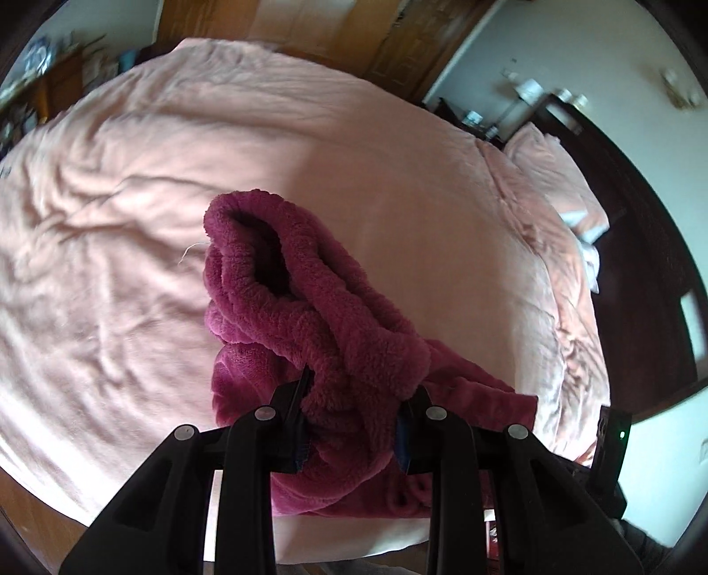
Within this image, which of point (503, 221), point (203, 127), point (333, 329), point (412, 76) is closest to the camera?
point (333, 329)

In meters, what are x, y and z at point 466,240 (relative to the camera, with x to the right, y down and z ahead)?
(0.241, -0.110, 0.533)

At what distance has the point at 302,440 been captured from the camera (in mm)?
73

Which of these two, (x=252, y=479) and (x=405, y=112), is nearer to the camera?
(x=252, y=479)

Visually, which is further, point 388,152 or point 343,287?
point 388,152

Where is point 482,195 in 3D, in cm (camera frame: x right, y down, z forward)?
(47.3, -35.5, 86.7)

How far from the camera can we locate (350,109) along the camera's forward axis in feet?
2.48

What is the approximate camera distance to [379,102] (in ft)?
3.04

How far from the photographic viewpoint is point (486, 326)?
44.9 cm

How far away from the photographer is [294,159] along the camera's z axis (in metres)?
0.42

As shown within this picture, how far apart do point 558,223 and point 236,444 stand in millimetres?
1080

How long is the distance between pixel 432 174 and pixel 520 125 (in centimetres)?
121.5

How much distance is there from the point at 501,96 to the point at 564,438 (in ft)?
6.79

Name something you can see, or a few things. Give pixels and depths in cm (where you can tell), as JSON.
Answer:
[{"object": "pink pillow", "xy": [557, 177], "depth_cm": 87.5}, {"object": "bed stand wooden doors", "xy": [397, 48]}, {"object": "pants", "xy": [318, 310], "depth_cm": 10.0}]

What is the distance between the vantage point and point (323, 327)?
0.318ft

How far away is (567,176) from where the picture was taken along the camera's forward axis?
2.824 feet

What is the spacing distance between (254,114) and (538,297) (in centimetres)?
85.3

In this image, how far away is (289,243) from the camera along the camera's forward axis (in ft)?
0.36
